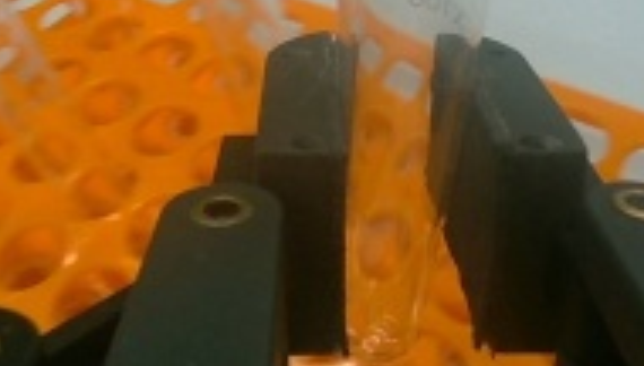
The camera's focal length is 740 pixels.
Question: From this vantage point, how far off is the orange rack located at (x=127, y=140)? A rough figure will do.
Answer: Roughly 19 cm

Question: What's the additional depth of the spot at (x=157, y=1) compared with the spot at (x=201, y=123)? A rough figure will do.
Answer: Roughly 4 cm

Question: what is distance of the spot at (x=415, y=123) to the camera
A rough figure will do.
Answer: Roughly 7 cm

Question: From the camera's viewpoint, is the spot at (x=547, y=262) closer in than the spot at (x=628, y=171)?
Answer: Yes

